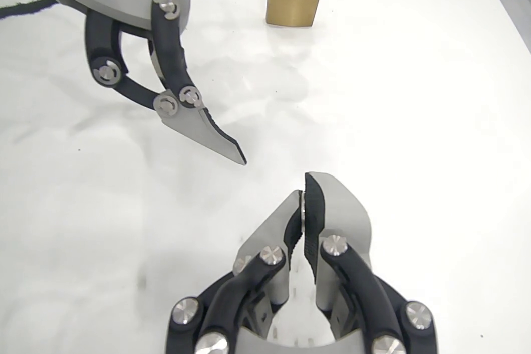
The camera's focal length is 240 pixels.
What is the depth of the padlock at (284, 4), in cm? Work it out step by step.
True size ≈ 4.4 cm
Endpoints: (267, 0), (316, 12)
Apparent size = √((316 − 267)² + (12 − 0)²) = 50 px
Distance from the camera = focal length × true size / apparent size = 240 × 4.4 / 50 = 21.1 cm
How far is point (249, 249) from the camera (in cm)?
8.6
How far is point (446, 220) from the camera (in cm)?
19.4
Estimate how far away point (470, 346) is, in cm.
16.9
